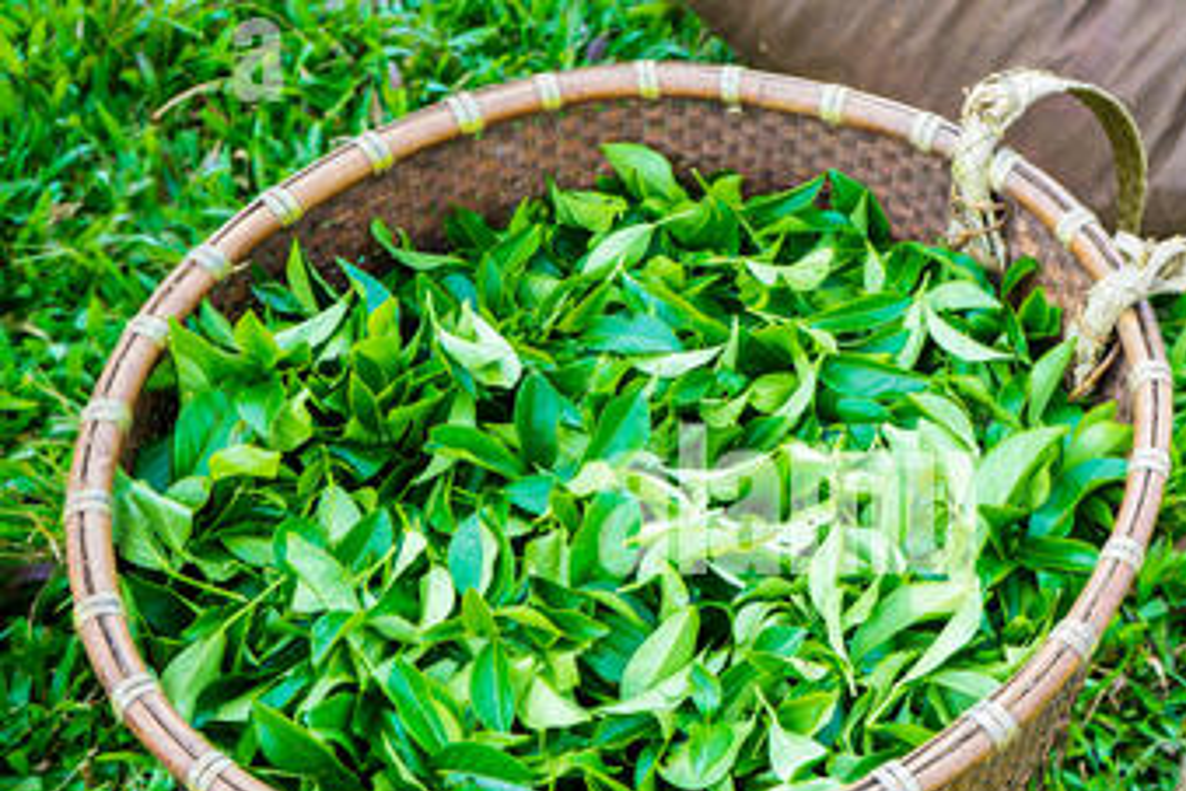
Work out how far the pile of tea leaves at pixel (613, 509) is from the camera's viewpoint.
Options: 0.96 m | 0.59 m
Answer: 0.96 m
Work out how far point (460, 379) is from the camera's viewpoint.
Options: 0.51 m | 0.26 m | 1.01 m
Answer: 1.01 m
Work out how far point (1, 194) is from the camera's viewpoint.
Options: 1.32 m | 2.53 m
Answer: 1.32 m
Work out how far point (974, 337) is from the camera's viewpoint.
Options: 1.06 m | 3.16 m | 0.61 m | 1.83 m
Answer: 1.06 m
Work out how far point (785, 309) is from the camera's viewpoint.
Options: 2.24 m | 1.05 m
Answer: 1.05 m
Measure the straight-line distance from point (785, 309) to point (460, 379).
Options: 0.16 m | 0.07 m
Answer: 0.16 m
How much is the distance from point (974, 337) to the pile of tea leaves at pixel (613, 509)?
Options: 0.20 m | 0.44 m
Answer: 0.20 m
